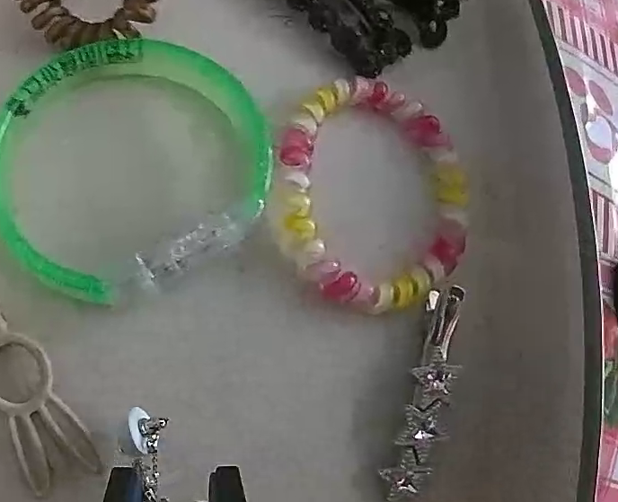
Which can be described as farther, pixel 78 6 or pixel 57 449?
pixel 78 6

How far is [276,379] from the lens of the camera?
0.142m

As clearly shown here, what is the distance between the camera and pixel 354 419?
0.146 m

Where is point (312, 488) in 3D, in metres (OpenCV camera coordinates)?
(0.003, 0.062, 0.137)

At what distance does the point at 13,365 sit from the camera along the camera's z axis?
0.122m

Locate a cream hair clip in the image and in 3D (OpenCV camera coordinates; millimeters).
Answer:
(28,398), at (-69, 36, 121)

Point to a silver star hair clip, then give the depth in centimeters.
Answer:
(424, 398), 15.1 centimeters

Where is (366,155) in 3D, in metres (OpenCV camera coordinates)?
(0.018, -0.029, 0.169)

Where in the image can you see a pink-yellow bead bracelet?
(373, 196)

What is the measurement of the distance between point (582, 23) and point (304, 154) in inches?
7.39

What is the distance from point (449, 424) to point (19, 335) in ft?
0.400

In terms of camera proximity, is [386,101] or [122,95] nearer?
[122,95]

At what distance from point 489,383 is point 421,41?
0.119 metres

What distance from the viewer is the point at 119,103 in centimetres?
15.1

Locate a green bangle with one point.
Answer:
[122,176]

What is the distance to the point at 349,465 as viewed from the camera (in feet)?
0.466

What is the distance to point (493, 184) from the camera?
0.183m

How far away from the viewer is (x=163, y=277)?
0.446 feet

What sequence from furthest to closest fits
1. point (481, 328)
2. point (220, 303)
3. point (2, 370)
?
point (481, 328), point (220, 303), point (2, 370)

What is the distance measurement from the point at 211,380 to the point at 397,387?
0.172 ft

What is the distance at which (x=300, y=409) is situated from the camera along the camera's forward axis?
14.2 centimetres
